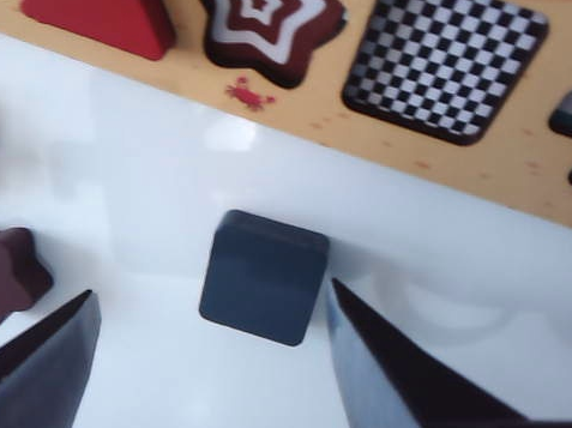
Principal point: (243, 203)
Query: Camera-frame coordinates of the star cut-out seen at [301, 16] (x right, y down, z forward), in metres?
Result: (0.013, -0.043, 0.125)
